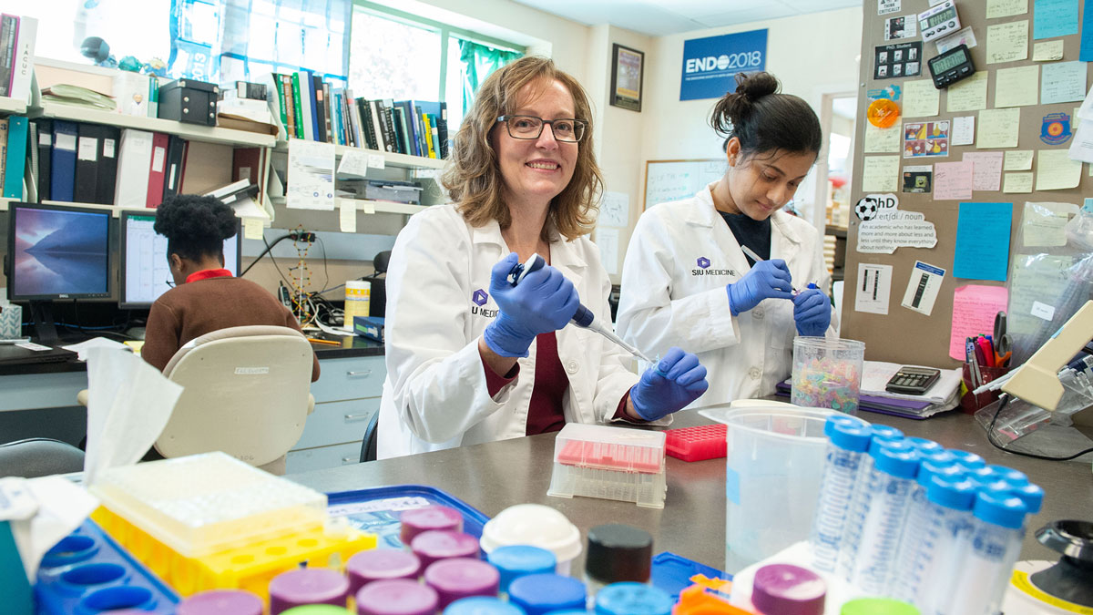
z offset the pipette at column 581, row 310 from the plastic bottle at column 836, row 489: 58.4 centimetres
z offset the spot at pixel column 716, row 259 from the spot at pixel column 628, row 489: 84.3 centimetres
z offset the spot at pixel column 709, row 245 from the plastic beaker at column 770, row 478: 104.6 centimetres
3D dist the pipette at column 581, row 310 to the plastic beaker at column 770, row 478: 53.5 centimetres
the spot at pixel column 97, row 474 z-depth: 68.7 centimetres
